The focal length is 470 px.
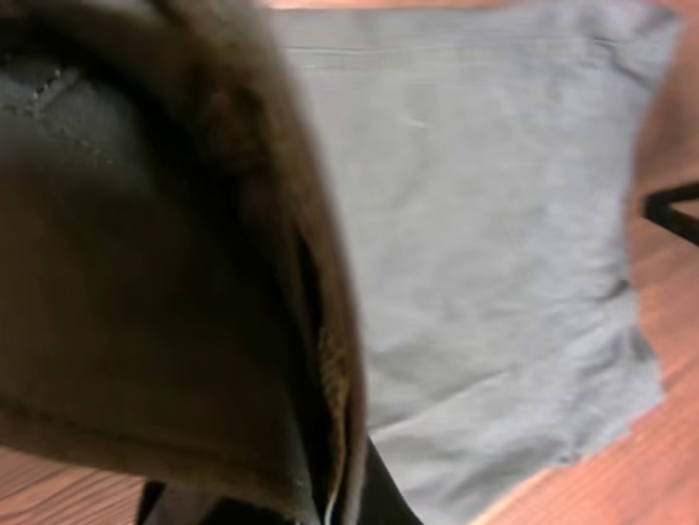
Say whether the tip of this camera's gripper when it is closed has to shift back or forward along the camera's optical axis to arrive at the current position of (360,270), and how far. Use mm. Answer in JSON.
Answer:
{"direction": "forward", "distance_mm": 193}

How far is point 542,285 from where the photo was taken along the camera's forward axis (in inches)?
13.07

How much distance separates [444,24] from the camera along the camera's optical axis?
0.28m

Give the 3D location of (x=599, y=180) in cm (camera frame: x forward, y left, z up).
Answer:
(33.0, -16.8, 5.6)

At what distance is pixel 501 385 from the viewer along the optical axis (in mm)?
337

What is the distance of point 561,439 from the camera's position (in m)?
0.36

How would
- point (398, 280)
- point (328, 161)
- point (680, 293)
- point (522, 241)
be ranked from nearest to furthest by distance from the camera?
point (328, 161) → point (398, 280) → point (522, 241) → point (680, 293)

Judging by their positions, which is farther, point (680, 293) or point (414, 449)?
point (680, 293)

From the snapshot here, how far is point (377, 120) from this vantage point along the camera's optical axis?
0.27 metres

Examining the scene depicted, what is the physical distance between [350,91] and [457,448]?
0.25 m

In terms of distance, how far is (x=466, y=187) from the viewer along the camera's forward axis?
11.82 inches

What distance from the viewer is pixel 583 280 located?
0.34m

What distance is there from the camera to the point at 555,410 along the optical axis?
35.2 centimetres

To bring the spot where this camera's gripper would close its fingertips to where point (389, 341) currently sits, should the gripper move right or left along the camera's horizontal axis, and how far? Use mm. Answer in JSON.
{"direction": "right", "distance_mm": 33}

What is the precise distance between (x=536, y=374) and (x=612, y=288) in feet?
0.27

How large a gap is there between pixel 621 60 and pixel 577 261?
13.4 cm

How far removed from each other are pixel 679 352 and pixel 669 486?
0.397ft

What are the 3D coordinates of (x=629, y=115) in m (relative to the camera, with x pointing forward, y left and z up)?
(0.328, -0.187, 0.098)

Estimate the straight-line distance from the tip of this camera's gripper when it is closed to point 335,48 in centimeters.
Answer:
22.4

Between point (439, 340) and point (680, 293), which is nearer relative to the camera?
point (439, 340)

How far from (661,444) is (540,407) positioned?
0.431ft

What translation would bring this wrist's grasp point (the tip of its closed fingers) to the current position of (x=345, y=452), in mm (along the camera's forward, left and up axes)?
(-22, -7, 5)

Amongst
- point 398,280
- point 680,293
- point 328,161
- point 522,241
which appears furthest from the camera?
point 680,293

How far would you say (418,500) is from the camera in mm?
331

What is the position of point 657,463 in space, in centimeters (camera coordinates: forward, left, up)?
(40.1, -25.1, -16.4)

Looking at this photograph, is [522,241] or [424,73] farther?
[522,241]

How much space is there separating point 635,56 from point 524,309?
0.18 meters
